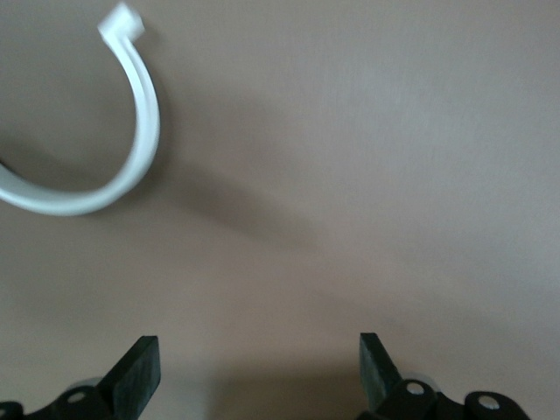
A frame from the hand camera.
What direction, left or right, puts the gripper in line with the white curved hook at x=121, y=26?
left
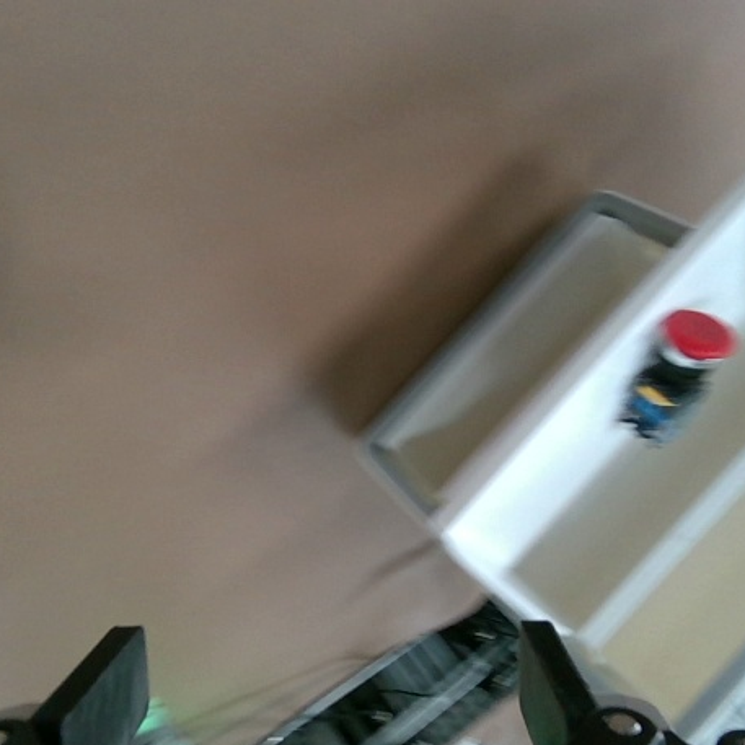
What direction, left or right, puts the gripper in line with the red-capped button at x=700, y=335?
right
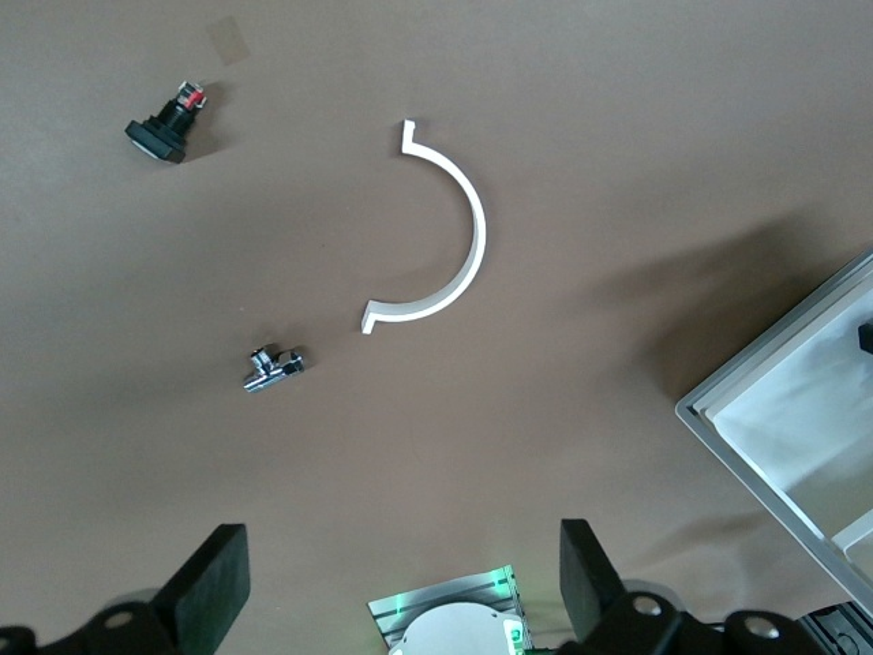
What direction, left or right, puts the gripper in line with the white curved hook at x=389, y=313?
left
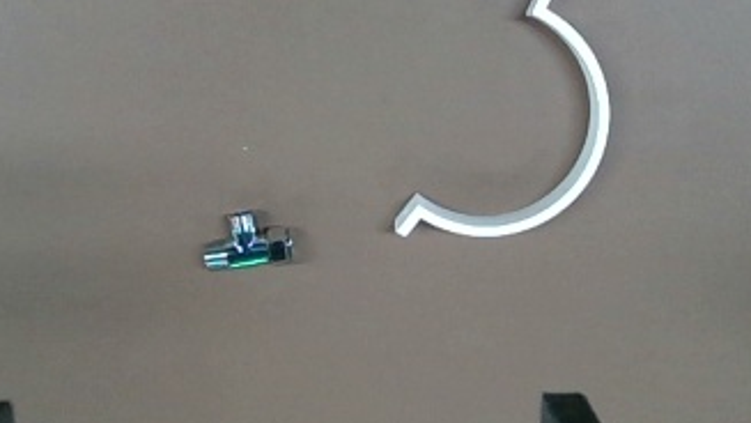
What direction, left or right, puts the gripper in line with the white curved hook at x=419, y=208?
right
